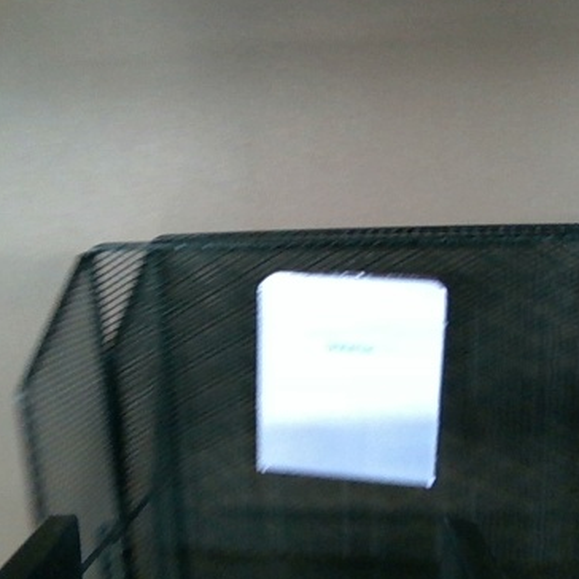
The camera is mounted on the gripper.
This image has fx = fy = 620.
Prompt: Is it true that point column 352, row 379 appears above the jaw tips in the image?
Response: Yes.

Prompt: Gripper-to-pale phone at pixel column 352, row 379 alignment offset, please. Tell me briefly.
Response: Approximately 30 mm to the right and 22 mm up.

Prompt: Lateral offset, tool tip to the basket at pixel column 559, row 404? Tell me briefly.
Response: Approximately 143 mm to the right.

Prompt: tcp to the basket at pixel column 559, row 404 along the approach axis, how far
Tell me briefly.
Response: Roughly 155 mm ahead of the tips.

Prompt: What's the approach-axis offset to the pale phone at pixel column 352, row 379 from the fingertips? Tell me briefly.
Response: Roughly 89 mm ahead of the tips.

